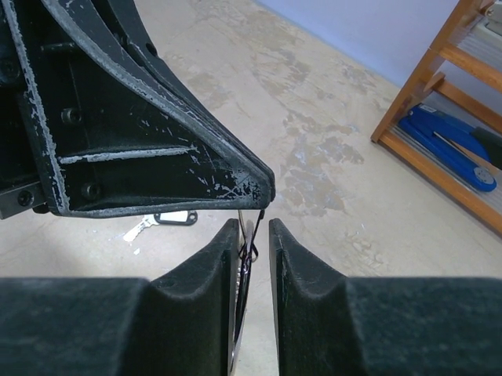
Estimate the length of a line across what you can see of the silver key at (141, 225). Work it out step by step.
Physical size ≈ 3.8 cm
Endpoints: (123, 237), (154, 218)
Apparent size = sqrt((154 - 123)^2 + (237 - 218)^2) = 36 px
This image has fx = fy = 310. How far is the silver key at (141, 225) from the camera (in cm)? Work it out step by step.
Depth = focal length * physical size / apparent size = 310 * 3.8 / 36 = 32.7 cm
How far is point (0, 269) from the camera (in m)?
0.304
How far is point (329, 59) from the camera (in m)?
0.534
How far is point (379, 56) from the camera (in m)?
0.540
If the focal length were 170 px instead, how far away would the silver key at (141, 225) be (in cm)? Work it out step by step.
Depth = focal length * physical size / apparent size = 170 * 3.8 / 36 = 17.9 cm
